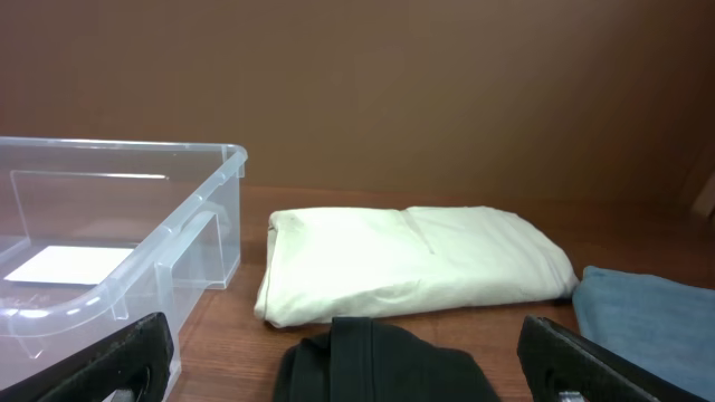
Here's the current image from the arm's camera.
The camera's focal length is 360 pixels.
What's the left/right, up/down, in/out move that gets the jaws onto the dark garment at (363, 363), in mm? right 6, down 136 and forward 108
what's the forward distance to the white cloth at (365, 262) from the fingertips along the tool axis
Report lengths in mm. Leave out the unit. 238
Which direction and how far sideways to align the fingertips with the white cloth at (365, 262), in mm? right 10
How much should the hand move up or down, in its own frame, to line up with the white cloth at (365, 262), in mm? down 141
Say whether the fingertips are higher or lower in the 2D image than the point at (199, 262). lower
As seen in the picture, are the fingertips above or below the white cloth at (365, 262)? below
